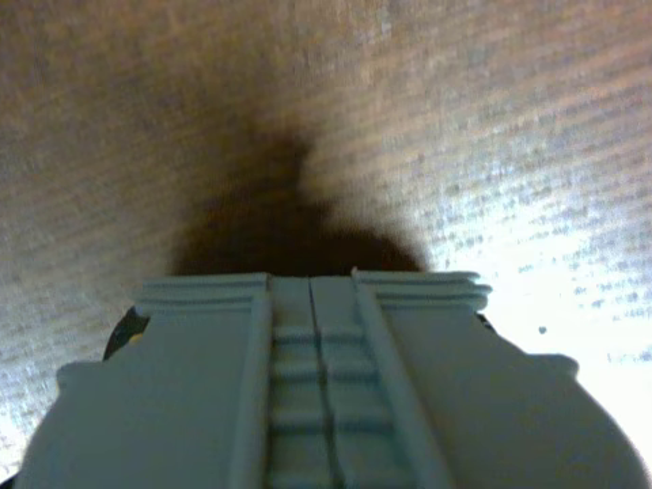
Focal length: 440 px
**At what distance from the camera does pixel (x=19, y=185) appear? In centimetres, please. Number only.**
7.6

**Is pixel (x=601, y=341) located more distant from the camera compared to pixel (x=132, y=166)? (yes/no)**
yes

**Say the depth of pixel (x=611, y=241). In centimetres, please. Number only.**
9.4

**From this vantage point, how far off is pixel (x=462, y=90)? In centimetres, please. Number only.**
7.9

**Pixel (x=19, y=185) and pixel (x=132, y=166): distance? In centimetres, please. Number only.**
2.1

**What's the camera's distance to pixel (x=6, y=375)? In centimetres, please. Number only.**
9.0

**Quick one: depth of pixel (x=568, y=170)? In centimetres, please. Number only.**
8.7

